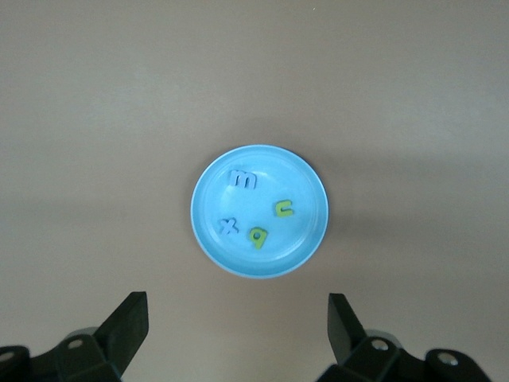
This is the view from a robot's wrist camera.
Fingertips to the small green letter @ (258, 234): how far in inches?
12.3 inches.
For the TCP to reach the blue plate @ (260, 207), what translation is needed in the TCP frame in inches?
0.6 inches right, 0.6 inches up, 12.1 inches forward.
